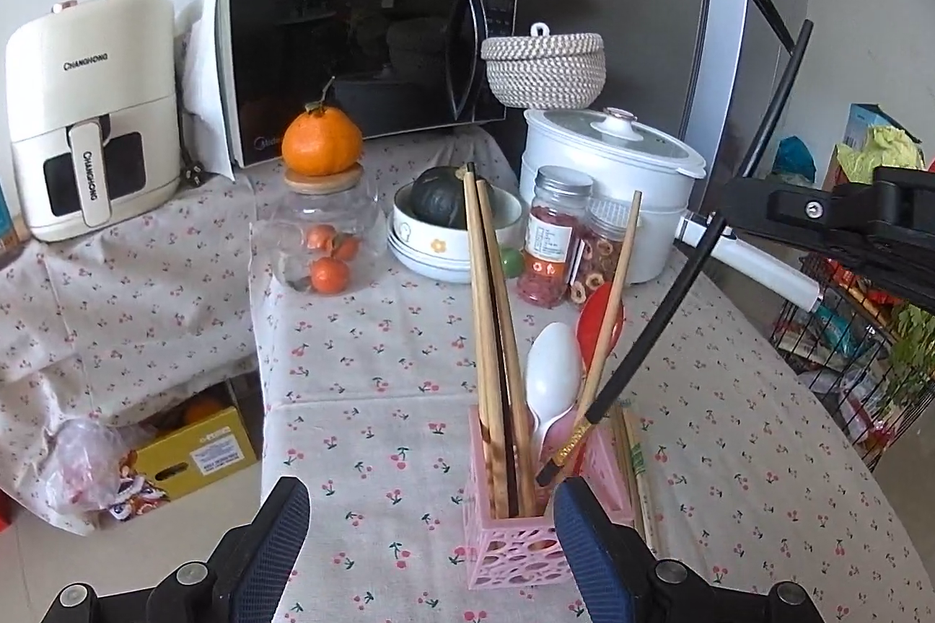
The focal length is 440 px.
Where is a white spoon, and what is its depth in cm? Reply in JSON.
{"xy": [552, 367], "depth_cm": 23.0}
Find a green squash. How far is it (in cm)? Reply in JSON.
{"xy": [439, 198], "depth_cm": 45.7}
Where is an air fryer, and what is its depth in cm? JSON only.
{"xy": [94, 115], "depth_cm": 31.8}
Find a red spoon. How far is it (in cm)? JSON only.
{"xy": [594, 319], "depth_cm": 23.3}
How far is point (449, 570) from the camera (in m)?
0.270
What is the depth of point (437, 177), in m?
0.463
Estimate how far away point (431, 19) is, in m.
0.466
